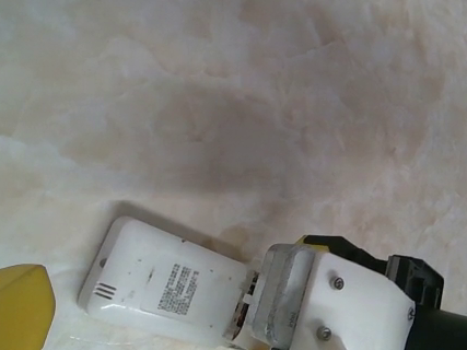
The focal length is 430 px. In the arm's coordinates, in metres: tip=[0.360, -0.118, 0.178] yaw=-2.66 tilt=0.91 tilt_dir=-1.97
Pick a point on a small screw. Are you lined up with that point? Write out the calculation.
Small screw: pixel (325, 334)
Spot straight below the gripper: (32, 218)
Gap right in the image ≈ 0.070 m
Gap up in the image ≈ -0.039 m
Image right, in the arm's axes = (cos(yaw), sin(yaw)) = (cos(-2.66), sin(-2.66)) = (-0.886, -0.463)
Image up, in the arm's axes = (-sin(yaw), cos(yaw)) = (0.463, -0.886)
Move = gap right · image right + gap up · image up = 0.070 · (-0.886, -0.463) + (-0.039) · (0.463, -0.886) = (-0.080, 0.002) m
Goal = tip + move = (0.360, -0.118) + (-0.080, 0.002) = (0.280, -0.116) m
Length of the move = √((-0.080)² + 0.002²) = 0.080 m
Lined up (within 0.02 m)? 0.080 ≥ 0.02, so no
